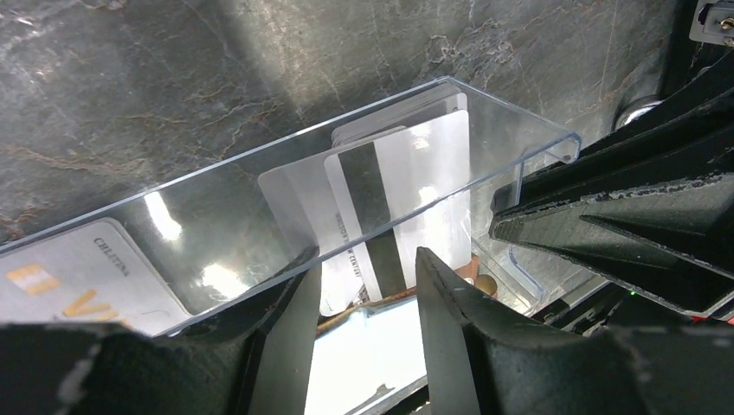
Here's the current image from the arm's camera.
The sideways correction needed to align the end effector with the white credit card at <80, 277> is 9.9cm to the left.
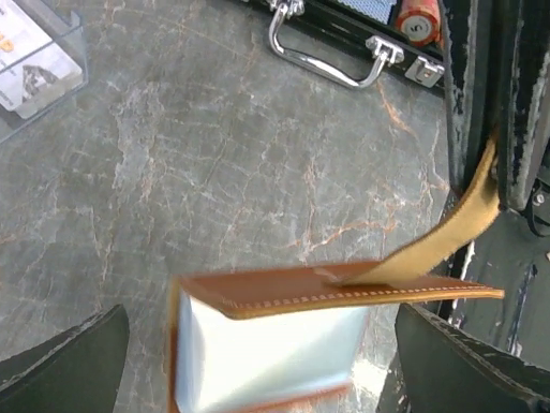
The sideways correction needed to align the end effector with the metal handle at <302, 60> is 3.4cm to the right.
